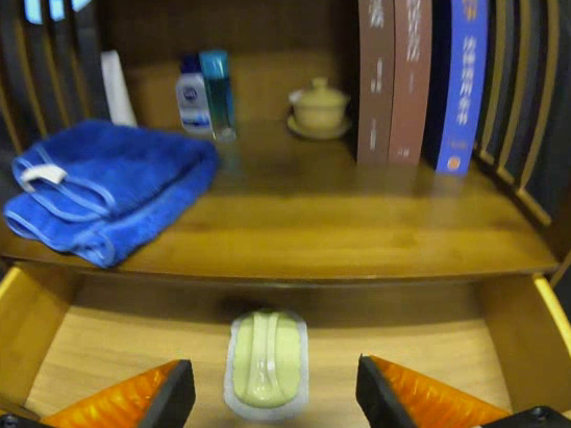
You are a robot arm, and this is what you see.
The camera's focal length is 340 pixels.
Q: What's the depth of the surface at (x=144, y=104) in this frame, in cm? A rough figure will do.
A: 48 cm.
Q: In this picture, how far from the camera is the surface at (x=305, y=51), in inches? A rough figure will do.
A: 17 in.
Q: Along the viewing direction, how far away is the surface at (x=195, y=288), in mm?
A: 354 mm.
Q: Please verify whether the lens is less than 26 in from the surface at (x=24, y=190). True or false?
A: True.
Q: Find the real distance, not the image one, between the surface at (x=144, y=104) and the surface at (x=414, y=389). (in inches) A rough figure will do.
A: 21 in.
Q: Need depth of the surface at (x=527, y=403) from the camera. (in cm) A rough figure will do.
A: 19 cm.
